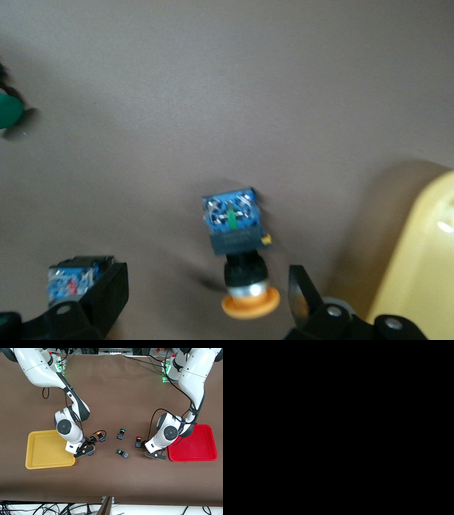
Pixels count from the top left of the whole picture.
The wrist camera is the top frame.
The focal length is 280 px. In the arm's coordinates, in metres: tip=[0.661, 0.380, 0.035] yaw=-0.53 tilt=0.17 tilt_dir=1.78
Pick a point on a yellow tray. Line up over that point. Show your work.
Yellow tray: at (426, 263)
Where the gripper would land: (220, 251)
Error right in the picture ≈ 0.146 m
Error up in the picture ≈ -0.006 m
Picture right, in the arm's axes = (cos(yaw), sin(yaw)) = (cos(-0.53), sin(-0.53)) = (0.863, -0.506)
Picture up, in the arm's axes = (-sin(yaw), cos(yaw)) = (0.506, 0.863)
Move = error right × picture right + error up × picture up = 0.146 × (0.863, -0.506) + (-0.006) × (0.506, 0.863) = (0.123, -0.079) m
New position = tip + move = (0.661, 0.380) + (0.123, -0.079) = (0.784, 0.301) m
Distance to move = √(0.123² + (-0.079)²) = 0.146 m
Already lined up (within 0.02 m)? 0.146 ≥ 0.02, so no
